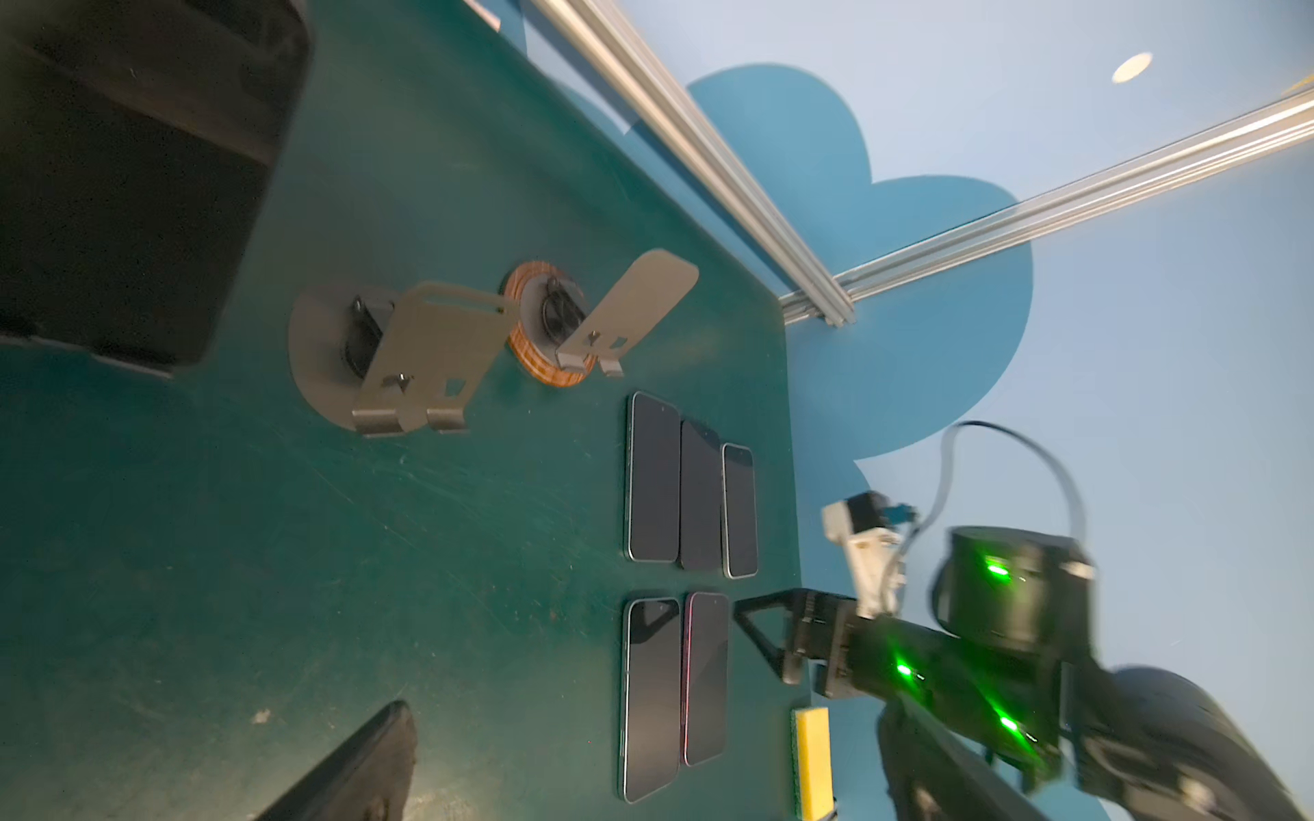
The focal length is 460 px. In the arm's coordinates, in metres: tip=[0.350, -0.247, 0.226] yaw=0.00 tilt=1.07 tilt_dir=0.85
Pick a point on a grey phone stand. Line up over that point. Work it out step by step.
Grey phone stand: at (412, 357)
Where the gripper would land: (310, 643)
Offset right in the picture ≈ 0.000 m
Offset up in the picture ≈ 0.118 m
Picture right, in the arm's axes = (cos(yaw), sin(yaw)) = (cos(0.00), sin(0.00)) = (1.000, 0.000)
Picture up, in the arm's axes = (-sin(yaw), cos(yaw)) = (0.000, 1.000)
Move = offset right × picture right + offset up × picture up = 0.000 × (1.000, 0.000) + 0.118 × (0.000, 1.000) = (0.000, 0.118) m
Target = tip + move = (0.350, -0.247) + (0.000, 0.118) = (0.350, -0.129) m
Distance to move = √(0.000² + 0.118²) = 0.118 m
Lined up to begin with (within 0.02 m)? 0.118 ≥ 0.02, so no
